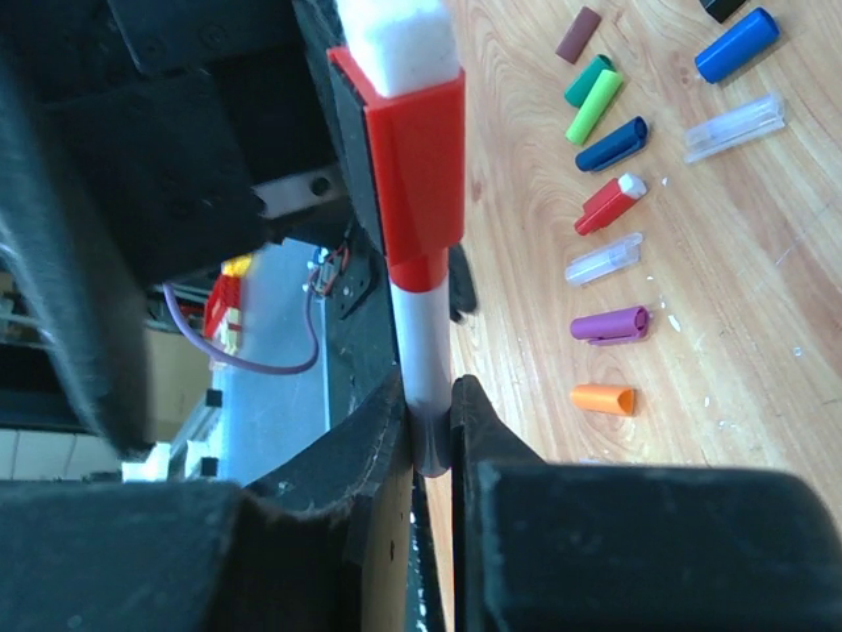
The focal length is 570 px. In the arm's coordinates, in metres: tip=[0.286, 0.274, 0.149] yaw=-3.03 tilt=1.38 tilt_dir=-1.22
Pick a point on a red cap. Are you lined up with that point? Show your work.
Red cap: pixel (415, 121)
Spot straight below the gripper: (435, 381)
Error right in the picture: about 0.078 m, ignoring height (the point only appears left of the landing spot because of the viewpoint)
Error up in the picture: about 0.001 m
Picture right, in the arm's axes = (cos(yaw), sin(yaw)) = (cos(-3.03), sin(-3.03)) = (-0.994, -0.111)
Picture up, in the arm's axes = (-sin(yaw), cos(yaw)) = (0.111, -0.994)
Move = error right * picture right + error up * picture up = 0.078 * (-0.994, -0.111) + 0.001 * (0.111, -0.994) = (-0.077, -0.010) m
Goal = tip + move = (0.286, 0.274) + (-0.077, -0.010) = (0.209, 0.264) m
Distance to move = sqrt((-0.077)^2 + (-0.010)^2) = 0.078 m
Lined up (within 0.02 m)? 0.078 >= 0.02, so no
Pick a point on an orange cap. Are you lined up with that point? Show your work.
Orange cap: pixel (596, 398)
Spot straight below the gripper: (435, 381)
Error right in the picture: about -0.048 m, ignoring height (the point only appears right of the landing spot because of the viewpoint)
Error up in the picture: about 0.022 m, ignoring height (the point only appears below the landing spot because of the viewpoint)
Picture right, in the arm's axes = (cos(yaw), sin(yaw)) = (cos(-3.03), sin(-3.03)) = (-0.994, -0.111)
Picture up, in the arm's axes = (-sin(yaw), cos(yaw)) = (0.111, -0.994)
Move = error right * picture right + error up * picture up = -0.048 * (-0.994, -0.111) + 0.022 * (0.111, -0.994) = (0.050, -0.017) m
Goal = tip + move = (0.286, 0.274) + (0.050, -0.017) = (0.336, 0.257) m
Distance to move = sqrt(0.050^2 + (-0.017)^2) = 0.053 m
Lined up (within 0.02 m)? 0.053 >= 0.02, so no
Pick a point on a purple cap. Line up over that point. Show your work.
Purple cap: pixel (616, 328)
Spot straight below the gripper: (435, 381)
Error right in the picture: about -0.031 m, ignoring height (the point only appears right of the landing spot because of the viewpoint)
Error up in the picture: about 0.053 m
Picture right, in the arm's axes = (cos(yaw), sin(yaw)) = (cos(-3.03), sin(-3.03)) = (-0.994, -0.111)
Picture up, in the arm's axes = (-sin(yaw), cos(yaw)) = (0.111, -0.994)
Move = error right * picture right + error up * picture up = -0.031 * (-0.994, -0.111) + 0.053 * (0.111, -0.994) = (0.037, -0.049) m
Goal = tip + move = (0.286, 0.274) + (0.037, -0.049) = (0.323, 0.225) m
Distance to move = sqrt(0.037^2 + (-0.049)^2) = 0.061 m
Lined up to begin with (within 0.02 m)? 0.061 >= 0.02, so no
